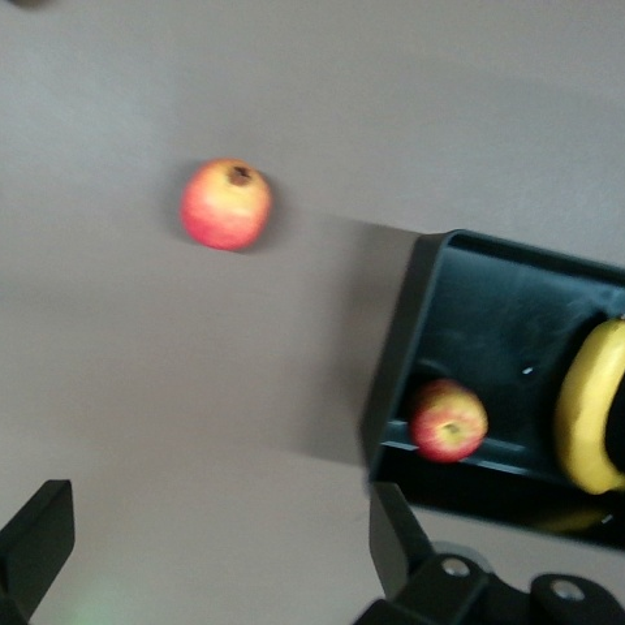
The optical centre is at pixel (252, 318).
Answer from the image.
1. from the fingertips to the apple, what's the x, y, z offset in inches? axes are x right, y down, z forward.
(7.5, 1.2, 11.6)
